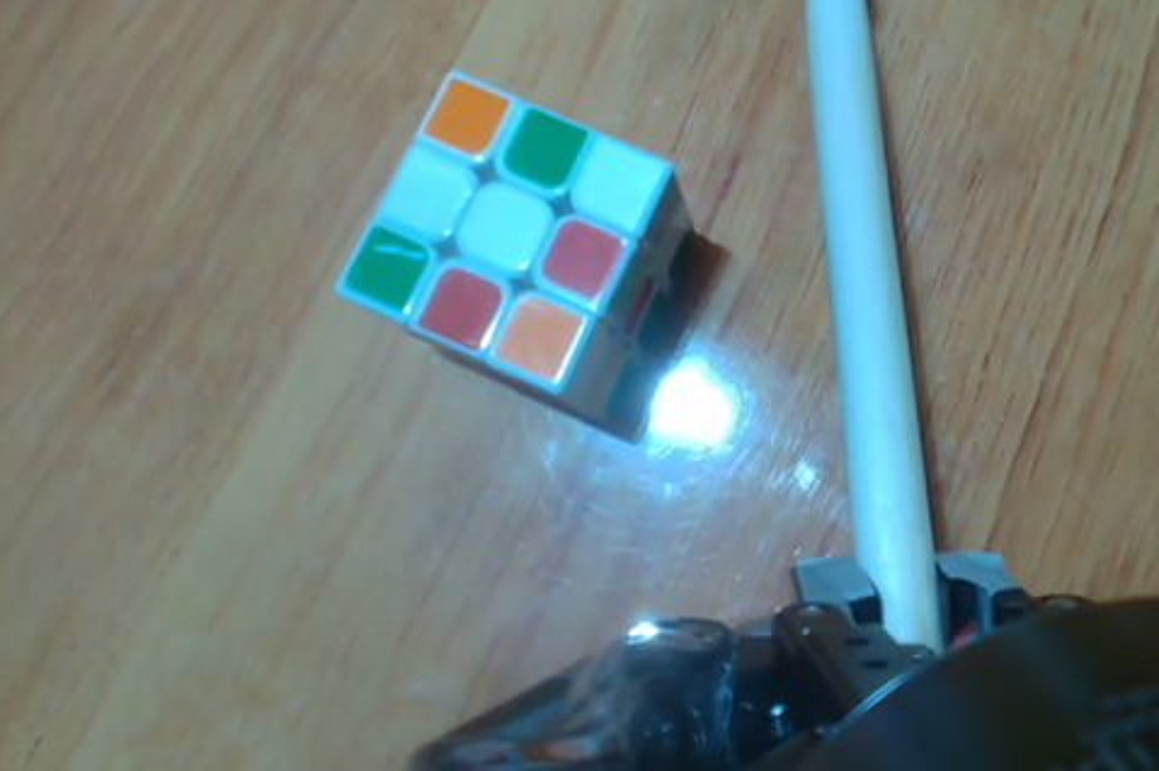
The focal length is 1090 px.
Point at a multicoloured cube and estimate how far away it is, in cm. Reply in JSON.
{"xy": [529, 236], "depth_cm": 23.1}
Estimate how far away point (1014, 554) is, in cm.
26.5
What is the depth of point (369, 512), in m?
0.281
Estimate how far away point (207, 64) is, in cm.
30.8
